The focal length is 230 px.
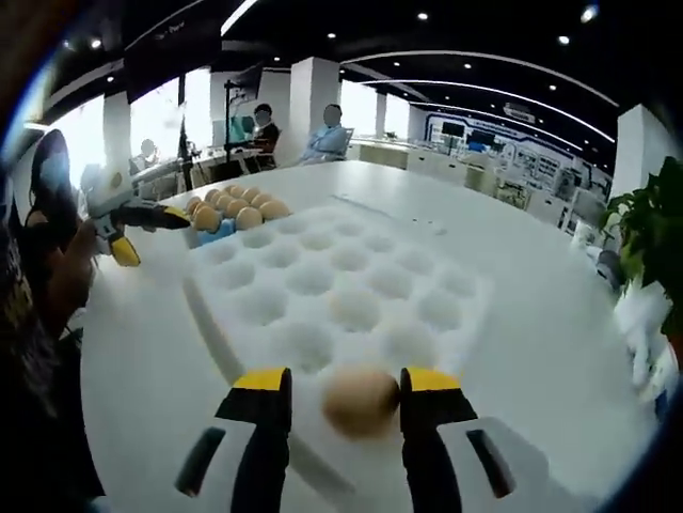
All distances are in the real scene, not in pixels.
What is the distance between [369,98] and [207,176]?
18.656 feet

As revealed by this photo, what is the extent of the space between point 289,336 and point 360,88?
7073 mm

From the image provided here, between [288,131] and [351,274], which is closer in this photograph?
[351,274]

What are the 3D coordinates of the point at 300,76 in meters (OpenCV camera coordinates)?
(-0.900, -3.774, 3.275)

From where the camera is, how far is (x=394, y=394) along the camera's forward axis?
10.3 centimetres

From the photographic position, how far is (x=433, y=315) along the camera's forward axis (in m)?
0.174

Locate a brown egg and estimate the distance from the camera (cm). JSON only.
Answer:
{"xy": [362, 400], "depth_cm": 9.7}

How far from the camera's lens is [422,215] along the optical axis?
46.3cm

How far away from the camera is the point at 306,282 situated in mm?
203

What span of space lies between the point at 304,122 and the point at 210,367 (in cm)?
466.0

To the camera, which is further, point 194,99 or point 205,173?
point 194,99

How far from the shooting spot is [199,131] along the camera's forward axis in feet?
10.308

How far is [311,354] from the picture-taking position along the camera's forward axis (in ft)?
0.456

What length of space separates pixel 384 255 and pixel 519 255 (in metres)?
0.306

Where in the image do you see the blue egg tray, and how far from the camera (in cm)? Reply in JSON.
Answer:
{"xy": [224, 229], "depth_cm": 29.5}

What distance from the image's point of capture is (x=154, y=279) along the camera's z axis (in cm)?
23.1

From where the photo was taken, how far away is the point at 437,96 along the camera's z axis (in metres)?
5.246

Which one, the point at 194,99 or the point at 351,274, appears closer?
the point at 351,274

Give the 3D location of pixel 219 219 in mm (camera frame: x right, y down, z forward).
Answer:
(-191, -68, 298)

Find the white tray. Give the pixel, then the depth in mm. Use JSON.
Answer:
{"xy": [320, 289], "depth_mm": 198}
